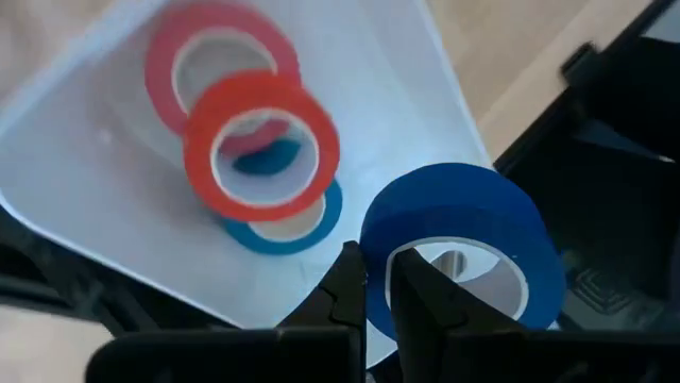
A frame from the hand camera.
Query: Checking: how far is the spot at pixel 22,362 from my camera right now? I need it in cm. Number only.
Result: 20.1
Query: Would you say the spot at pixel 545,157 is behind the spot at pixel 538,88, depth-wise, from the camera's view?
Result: Yes.
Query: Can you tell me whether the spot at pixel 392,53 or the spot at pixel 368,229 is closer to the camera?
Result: spot at pixel 368,229
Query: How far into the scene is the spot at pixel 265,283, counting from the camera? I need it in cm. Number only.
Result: 17.0
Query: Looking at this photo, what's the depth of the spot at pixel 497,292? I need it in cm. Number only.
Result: 11.6
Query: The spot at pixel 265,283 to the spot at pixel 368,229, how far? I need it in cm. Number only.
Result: 9.0
